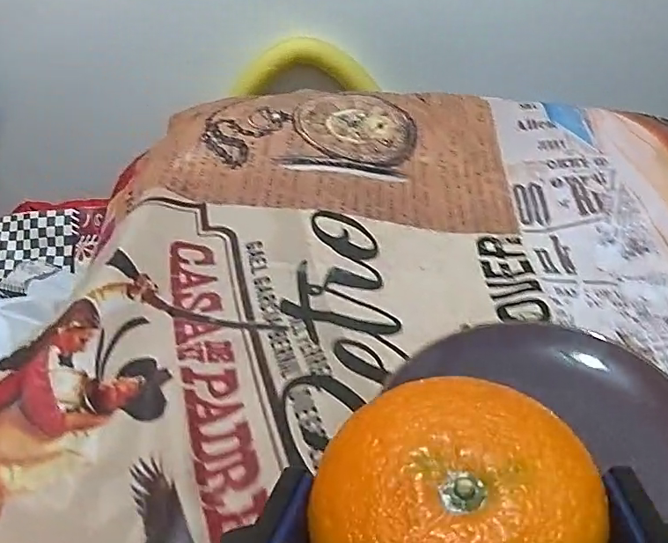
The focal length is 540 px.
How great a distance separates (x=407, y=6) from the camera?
116.9cm

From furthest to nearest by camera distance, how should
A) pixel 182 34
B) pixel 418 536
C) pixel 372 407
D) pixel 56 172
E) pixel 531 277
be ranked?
pixel 56 172
pixel 182 34
pixel 531 277
pixel 372 407
pixel 418 536

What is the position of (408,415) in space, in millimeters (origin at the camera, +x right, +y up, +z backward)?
(13, -27, -97)

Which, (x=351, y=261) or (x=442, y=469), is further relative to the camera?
(x=351, y=261)

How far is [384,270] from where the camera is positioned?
427 millimetres

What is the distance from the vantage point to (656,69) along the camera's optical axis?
1.23m

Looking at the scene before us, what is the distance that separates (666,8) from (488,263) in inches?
48.23

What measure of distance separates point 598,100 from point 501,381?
4.223 ft

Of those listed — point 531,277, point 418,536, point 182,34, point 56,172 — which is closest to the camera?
point 418,536

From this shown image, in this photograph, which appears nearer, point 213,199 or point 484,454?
point 484,454

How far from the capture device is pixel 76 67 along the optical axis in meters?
1.19

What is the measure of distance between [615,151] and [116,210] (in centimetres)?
54.2

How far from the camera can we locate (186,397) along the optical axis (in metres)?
0.30

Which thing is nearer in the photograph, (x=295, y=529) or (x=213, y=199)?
(x=295, y=529)

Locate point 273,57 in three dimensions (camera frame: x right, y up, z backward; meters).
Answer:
(-0.161, 0.500, -1.202)

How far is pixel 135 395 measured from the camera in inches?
11.80

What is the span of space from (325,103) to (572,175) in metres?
0.27

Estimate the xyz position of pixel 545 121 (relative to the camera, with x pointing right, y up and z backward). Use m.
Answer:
(0.228, 0.175, -0.558)

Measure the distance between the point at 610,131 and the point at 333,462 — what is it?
1.847 feet

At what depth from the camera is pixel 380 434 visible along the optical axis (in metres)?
0.10

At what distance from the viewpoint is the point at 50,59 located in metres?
1.17

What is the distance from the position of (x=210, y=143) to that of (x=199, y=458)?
317 mm

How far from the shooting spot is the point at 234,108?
22.03 inches
